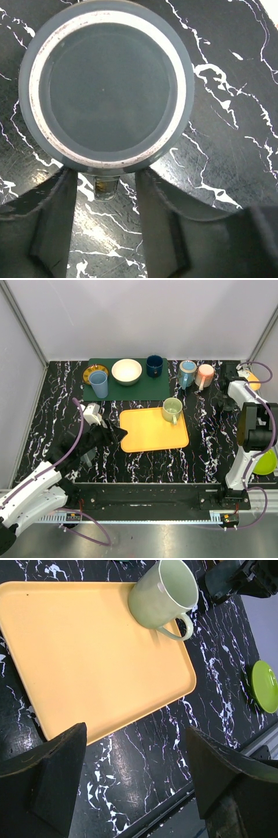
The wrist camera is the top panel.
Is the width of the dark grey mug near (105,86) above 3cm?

Yes.

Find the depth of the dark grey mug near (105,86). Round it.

Roughly 11cm.

